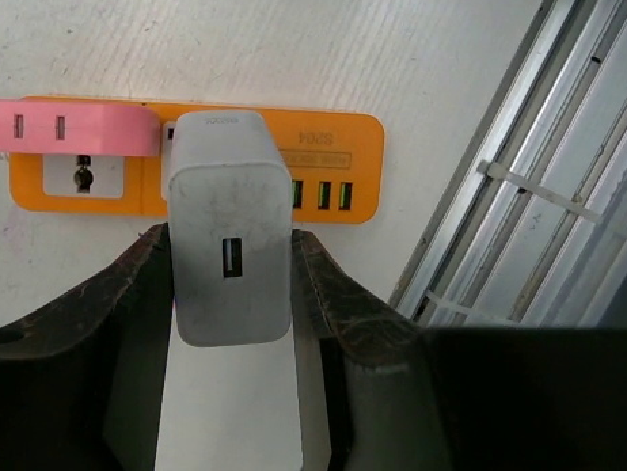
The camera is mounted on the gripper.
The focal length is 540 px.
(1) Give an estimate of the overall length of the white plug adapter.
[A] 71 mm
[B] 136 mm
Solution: A
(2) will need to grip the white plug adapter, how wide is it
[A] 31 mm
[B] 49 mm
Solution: A
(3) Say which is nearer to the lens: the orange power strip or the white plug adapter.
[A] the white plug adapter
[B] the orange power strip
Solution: A
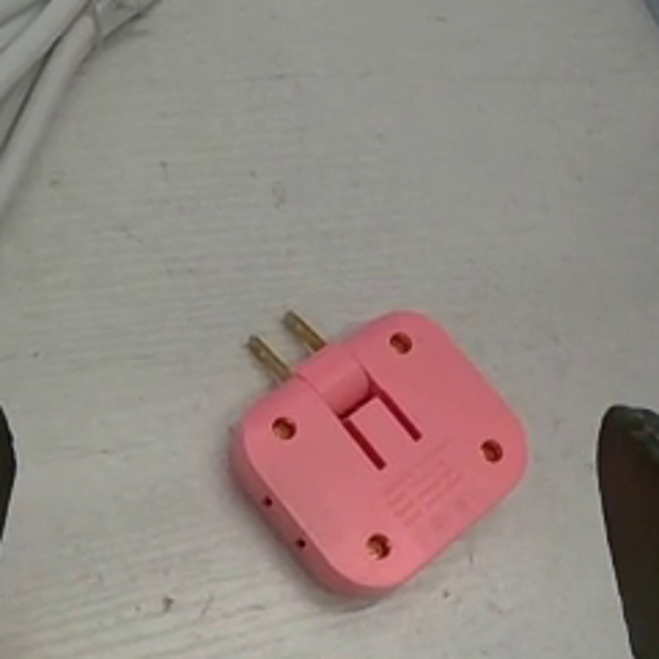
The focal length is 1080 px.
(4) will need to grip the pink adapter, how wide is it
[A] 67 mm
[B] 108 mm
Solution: A
